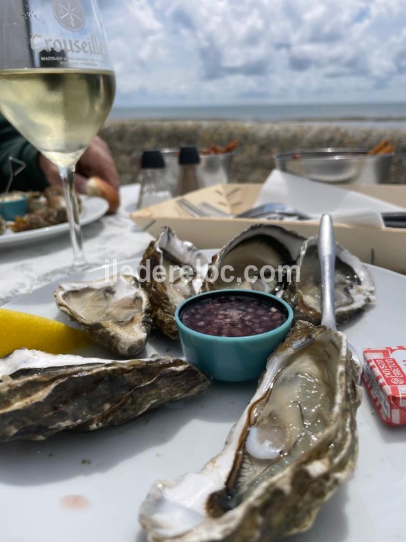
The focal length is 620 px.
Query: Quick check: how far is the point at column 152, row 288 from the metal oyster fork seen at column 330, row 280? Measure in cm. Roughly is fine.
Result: Around 11 cm
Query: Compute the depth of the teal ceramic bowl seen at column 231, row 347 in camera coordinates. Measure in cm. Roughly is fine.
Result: Around 32 cm
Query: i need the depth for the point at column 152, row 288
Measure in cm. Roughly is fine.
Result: Around 38 cm
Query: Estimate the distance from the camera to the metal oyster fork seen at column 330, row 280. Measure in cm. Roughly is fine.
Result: Around 38 cm
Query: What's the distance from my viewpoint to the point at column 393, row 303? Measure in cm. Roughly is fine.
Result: Around 38 cm
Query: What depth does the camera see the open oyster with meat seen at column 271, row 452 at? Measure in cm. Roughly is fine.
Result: Around 27 cm
